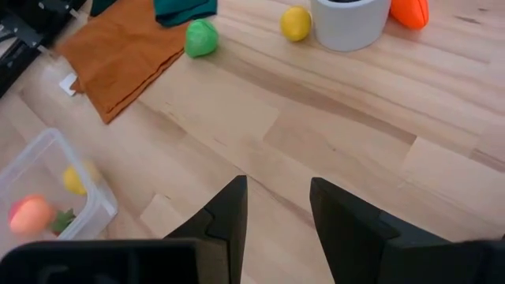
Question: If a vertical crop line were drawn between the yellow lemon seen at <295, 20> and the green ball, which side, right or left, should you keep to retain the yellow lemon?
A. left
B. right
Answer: B

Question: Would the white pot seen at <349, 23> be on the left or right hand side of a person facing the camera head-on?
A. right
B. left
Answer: B

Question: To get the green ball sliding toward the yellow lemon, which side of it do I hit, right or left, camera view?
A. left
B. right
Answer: A

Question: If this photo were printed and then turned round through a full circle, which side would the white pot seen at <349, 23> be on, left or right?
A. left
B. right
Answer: B

